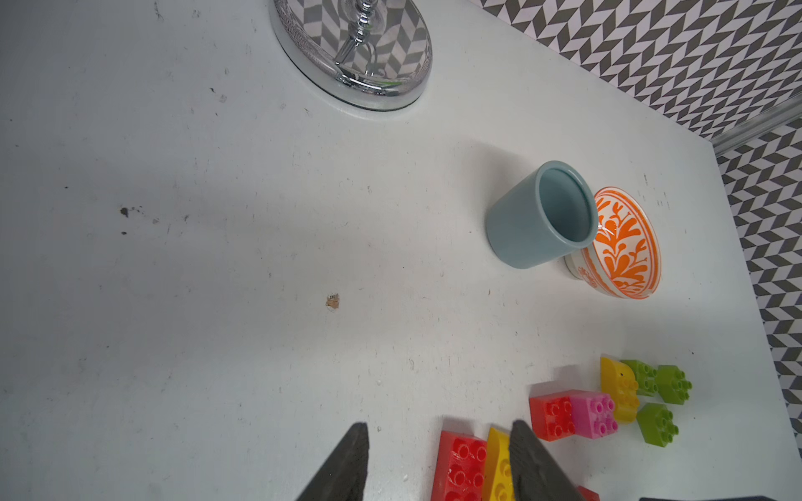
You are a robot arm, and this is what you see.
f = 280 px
Is the pixel column number of the bowl at pixel column 619, row 265 lower than that of the image's centre column? no
Where should a robot be, left or right of the pink brick at pixel column 594, row 423, to pull it away from the side edge of the picture it's nearest? left
